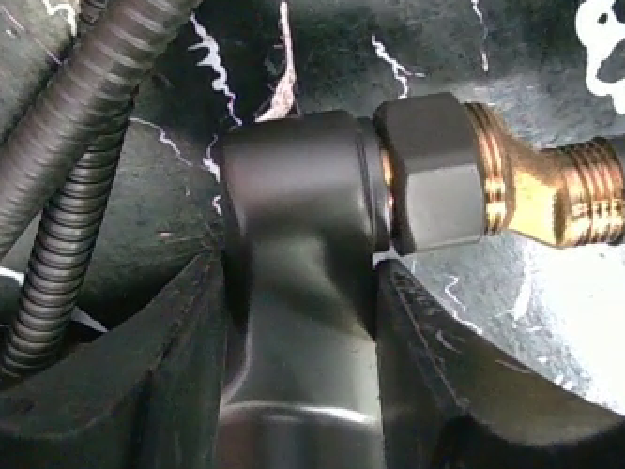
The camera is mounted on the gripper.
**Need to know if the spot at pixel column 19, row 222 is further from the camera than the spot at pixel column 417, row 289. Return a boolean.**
True

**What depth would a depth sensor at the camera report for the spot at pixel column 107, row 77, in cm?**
13.8

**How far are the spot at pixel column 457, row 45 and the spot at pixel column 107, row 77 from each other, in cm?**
7.8

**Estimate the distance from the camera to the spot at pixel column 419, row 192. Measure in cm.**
12.3

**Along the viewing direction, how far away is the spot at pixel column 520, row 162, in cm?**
12.8

